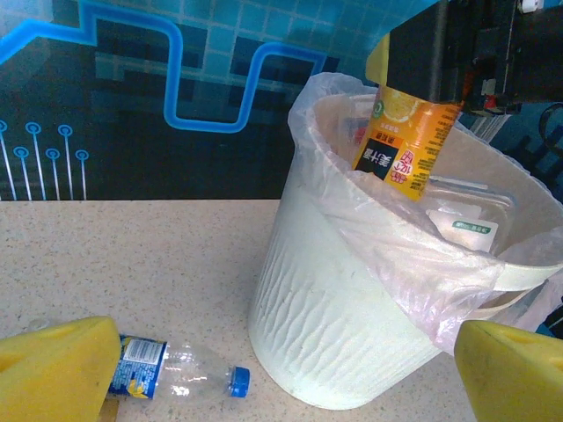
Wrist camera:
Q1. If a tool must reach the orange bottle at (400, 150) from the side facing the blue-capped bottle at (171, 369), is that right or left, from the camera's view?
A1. left

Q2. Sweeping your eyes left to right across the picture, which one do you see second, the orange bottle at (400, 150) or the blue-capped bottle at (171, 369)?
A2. the orange bottle

